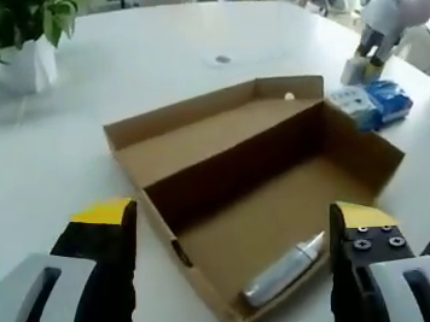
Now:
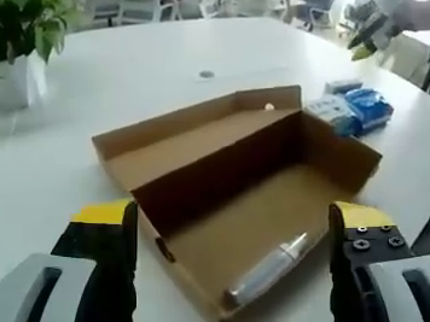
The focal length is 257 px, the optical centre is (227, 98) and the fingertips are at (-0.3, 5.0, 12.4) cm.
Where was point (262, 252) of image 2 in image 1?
[279, 252]
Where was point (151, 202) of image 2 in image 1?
[163, 196]
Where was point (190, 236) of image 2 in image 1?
[204, 233]
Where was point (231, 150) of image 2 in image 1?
[250, 142]
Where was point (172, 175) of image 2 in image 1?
[187, 167]
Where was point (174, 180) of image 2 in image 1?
[189, 172]
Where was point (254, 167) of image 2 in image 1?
[273, 160]
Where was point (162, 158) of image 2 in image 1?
[177, 149]
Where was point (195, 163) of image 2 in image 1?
[212, 155]
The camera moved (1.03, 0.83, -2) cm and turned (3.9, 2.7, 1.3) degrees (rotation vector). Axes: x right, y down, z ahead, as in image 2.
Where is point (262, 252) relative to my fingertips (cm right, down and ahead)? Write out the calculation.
Same point in image 1: (279, 252)
Lens distortion: large, but it mostly cancels out here
Without the rotation = (279, 252) rotated by (-3.9, -2.7, -1.3) degrees = (272, 274)
Shift in y = 274 - 252 = 22 px
Pixels from centre = 274 - 98 = 176 px
Depth = (focal length * move down - pixels from centre * move ahead) / shift = (257 * 0.83 - 176 * (-2)) / 22 = (213.31 - (-352)) / 22 = 565.31 / 22 = 25.7 cm
Right of the camera: about 4.1 cm
Down from the camera: about 18.0 cm
Offset = (right, down, depth) - fingertips = (4.1, 18.0, 25.7) - (-0.3, 5.0, 12.4) = (4.4, 13.0, 13.3) cm
Would the fingertips close on that exact spot? no
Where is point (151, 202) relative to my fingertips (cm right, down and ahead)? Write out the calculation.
Same point in image 1: (163, 196)
Lens distortion: too large to triangulate
Estimated depth: about 25.4 cm
Right of the camera: about -8.2 cm
Down from the camera: about 11.3 cm
Offset = (right, down, depth) - fingertips = (-8.2, 11.3, 25.4) - (-0.3, 5.0, 12.4) = (-7.9, 6.3, 13.0) cm
Would the fingertips close on that exact spot? no
